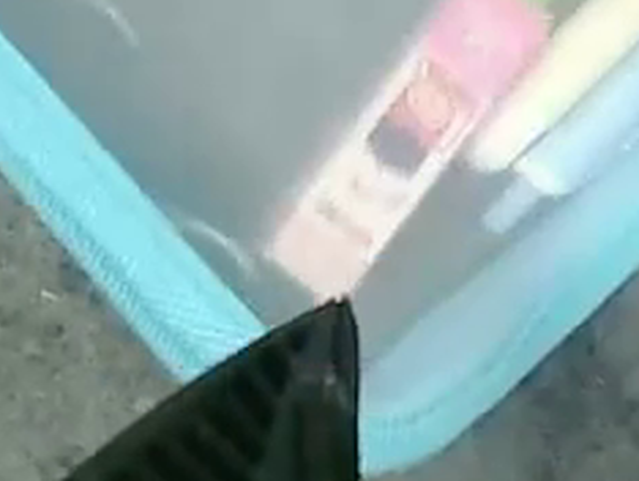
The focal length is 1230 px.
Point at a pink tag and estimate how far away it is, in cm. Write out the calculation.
Pixel: (484, 34)
Opposite edges: (370, 103), (447, 164)
Span in pixels = √((447 − 370)² + (164 − 103)²) = 98 px
Real span ≈ 1.7 cm
Depth = focal length × real span / span in pixels = 1230 × 1.7 / 98 = 21.3 cm
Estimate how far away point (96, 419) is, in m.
0.200
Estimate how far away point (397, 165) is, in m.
0.207
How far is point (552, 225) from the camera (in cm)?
21.2
